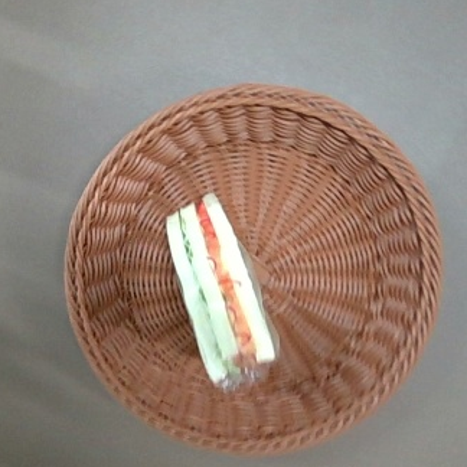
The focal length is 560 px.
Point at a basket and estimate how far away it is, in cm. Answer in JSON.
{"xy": [366, 205], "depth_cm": 46.1}
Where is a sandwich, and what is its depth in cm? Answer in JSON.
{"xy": [222, 299], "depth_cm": 39.7}
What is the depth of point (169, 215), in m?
0.46
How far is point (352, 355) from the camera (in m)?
0.48
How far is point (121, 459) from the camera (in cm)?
53.6
